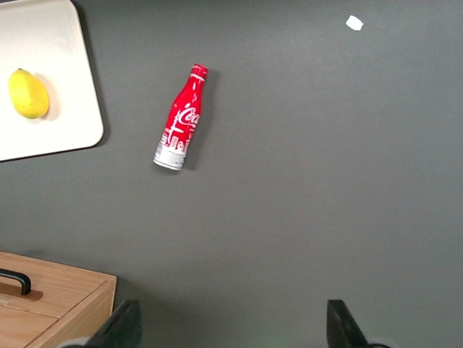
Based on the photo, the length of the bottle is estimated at 19.1 cm.
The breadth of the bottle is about 5.1 cm.
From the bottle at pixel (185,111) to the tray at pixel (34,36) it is 32.7 cm.
